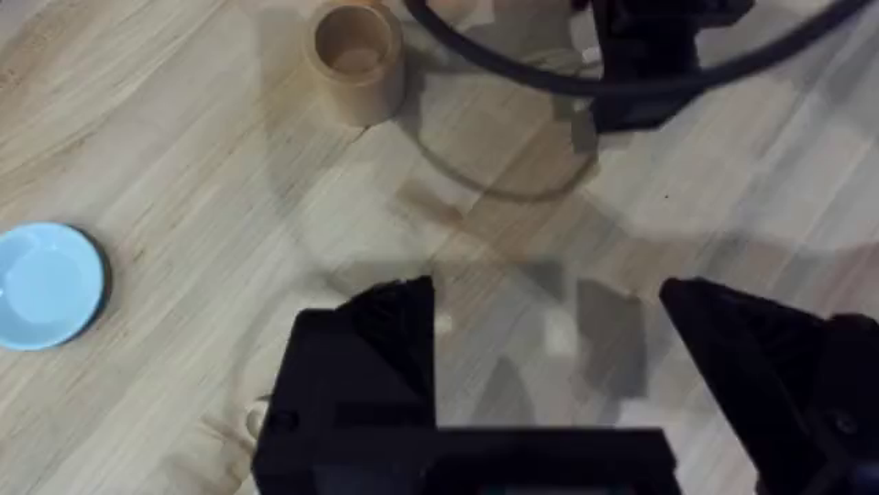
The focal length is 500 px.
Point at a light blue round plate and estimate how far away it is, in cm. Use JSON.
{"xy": [50, 281], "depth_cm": 31.6}
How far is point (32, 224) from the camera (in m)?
0.314
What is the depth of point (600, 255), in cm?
33.7
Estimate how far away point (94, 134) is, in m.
0.337
